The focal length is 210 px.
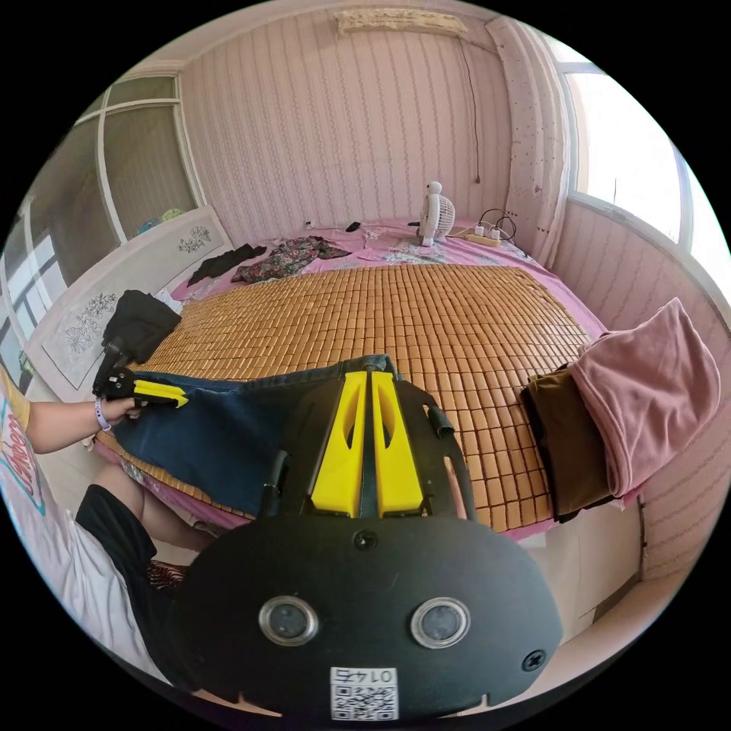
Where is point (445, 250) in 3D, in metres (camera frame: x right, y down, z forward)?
(0.353, -0.556, 0.829)

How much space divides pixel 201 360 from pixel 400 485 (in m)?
0.678

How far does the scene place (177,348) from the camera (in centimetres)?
58.8

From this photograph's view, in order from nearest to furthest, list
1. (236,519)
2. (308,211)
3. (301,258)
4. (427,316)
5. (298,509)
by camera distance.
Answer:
(298,509) → (236,519) → (427,316) → (301,258) → (308,211)

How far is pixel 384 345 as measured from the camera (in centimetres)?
45.2

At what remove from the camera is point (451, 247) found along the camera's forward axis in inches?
33.68

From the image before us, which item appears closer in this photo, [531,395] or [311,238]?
[531,395]

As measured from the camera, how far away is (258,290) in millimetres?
764

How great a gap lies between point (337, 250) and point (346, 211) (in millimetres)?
886

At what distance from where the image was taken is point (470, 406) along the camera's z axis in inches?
12.98

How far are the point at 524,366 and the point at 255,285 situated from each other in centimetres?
98.8

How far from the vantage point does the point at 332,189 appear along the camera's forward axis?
1286 mm

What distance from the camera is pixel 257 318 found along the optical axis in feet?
2.006

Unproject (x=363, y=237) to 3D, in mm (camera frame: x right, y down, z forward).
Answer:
(-22, -773, 1066)

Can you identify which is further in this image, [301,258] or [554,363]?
[301,258]

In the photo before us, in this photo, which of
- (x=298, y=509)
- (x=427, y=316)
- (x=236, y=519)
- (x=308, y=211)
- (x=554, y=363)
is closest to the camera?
(x=298, y=509)

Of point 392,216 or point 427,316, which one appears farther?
point 392,216

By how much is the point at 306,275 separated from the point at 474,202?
1.595 metres

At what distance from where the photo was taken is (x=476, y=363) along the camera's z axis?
0.384 metres

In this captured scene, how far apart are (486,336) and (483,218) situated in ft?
5.586

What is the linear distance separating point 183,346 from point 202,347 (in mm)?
134

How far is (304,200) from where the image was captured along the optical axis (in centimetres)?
135.0

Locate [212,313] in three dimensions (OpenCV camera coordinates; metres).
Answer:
(-0.626, -0.243, 0.706)
